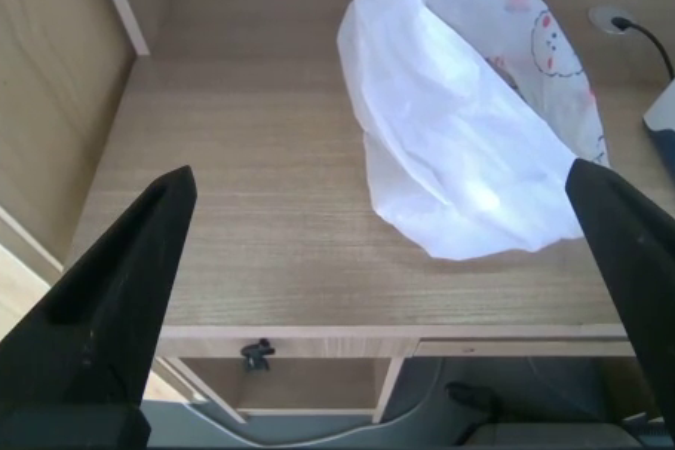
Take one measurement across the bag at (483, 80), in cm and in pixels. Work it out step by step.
Actual size ≈ 21.8 cm
Edges: (353, 109), (577, 60)
Size in pixels = √((577 - 353)² + (109 - 60)²) = 229 px
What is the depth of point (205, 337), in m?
0.411
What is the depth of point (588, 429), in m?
0.988
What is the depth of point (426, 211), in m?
0.391
